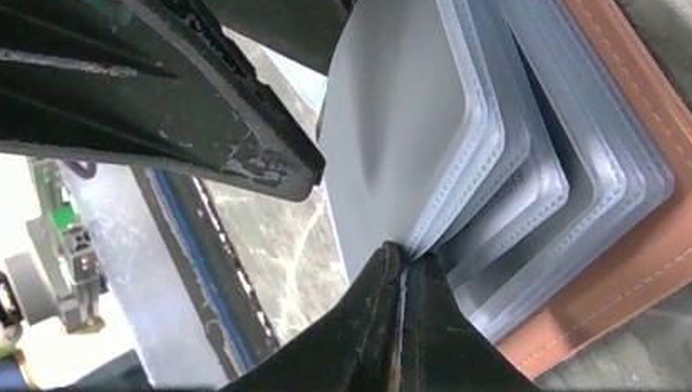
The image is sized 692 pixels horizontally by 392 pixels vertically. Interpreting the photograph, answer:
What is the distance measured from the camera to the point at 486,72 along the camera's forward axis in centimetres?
11.0

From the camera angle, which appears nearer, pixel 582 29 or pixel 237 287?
pixel 582 29

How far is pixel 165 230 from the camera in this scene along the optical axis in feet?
1.54

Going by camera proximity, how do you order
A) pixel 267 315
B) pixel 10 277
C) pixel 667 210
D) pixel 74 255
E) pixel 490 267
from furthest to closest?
pixel 10 277, pixel 74 255, pixel 267 315, pixel 490 267, pixel 667 210

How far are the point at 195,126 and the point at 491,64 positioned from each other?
0.202 feet

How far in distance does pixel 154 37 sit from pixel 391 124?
0.05 m

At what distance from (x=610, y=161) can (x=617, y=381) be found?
64 millimetres

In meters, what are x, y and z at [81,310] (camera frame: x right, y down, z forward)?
(-0.381, 0.166, 1.116)

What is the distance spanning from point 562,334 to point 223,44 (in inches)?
3.36

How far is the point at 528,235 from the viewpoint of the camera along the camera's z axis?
0.406 ft

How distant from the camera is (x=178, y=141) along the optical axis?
5.85 inches

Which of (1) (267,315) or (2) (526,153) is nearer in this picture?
(2) (526,153)

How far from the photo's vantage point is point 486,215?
12.6 cm

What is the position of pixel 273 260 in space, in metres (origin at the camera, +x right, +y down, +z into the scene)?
(-0.030, 0.027, 0.318)

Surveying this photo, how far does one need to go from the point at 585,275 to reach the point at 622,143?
3.4cm

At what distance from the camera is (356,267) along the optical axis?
17.1 cm

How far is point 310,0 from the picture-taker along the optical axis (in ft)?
0.56

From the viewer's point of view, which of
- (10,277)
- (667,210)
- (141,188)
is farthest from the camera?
(10,277)

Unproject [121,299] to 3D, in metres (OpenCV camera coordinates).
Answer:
(-0.233, 0.108, 0.802)

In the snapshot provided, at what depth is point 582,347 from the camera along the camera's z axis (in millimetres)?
139

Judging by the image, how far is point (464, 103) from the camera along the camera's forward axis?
0.11 metres

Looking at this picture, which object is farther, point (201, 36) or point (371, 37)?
point (371, 37)

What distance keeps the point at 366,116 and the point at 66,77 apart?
0.192ft
